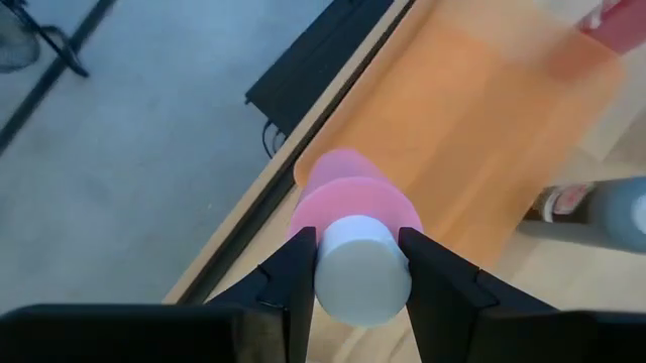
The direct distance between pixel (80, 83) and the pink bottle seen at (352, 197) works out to 1646 millimeters.
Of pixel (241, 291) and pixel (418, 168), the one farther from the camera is pixel (418, 168).
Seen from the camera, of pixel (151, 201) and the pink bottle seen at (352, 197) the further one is pixel (151, 201).
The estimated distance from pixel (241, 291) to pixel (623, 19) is 352 millimeters.
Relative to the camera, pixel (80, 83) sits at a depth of 1331 millimeters.
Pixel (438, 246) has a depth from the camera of 89 millimeters.
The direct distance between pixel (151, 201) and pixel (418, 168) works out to 1198 millimeters.
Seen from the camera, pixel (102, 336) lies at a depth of 36 millimeters.
